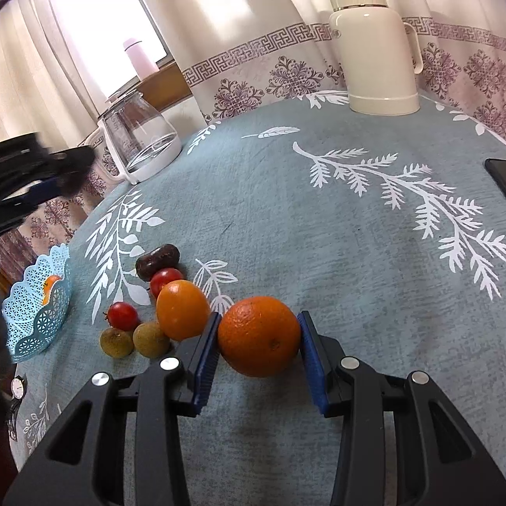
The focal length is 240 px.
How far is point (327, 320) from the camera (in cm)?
12.9
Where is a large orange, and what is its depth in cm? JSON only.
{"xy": [258, 331], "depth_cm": 9.6}
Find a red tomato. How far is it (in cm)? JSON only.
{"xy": [167, 274], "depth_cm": 17.4}
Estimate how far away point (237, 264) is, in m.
0.185
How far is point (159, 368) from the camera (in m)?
0.071
